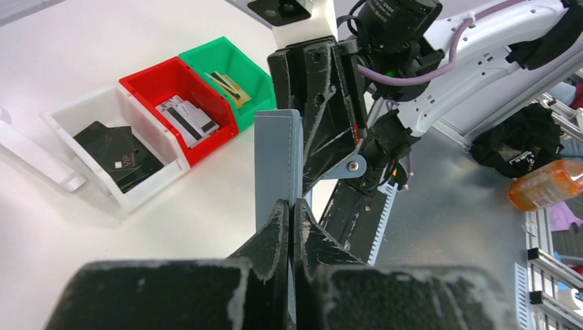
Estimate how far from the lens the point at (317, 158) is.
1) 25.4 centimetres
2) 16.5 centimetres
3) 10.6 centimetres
1

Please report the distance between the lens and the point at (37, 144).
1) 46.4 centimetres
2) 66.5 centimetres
1

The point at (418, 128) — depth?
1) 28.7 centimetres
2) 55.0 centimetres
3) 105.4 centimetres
2

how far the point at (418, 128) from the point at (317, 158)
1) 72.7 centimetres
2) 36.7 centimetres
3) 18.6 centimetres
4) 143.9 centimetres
2

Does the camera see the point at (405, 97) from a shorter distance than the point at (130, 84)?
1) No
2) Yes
2

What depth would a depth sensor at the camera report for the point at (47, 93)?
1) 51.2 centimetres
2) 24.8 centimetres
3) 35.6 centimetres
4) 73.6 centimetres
1

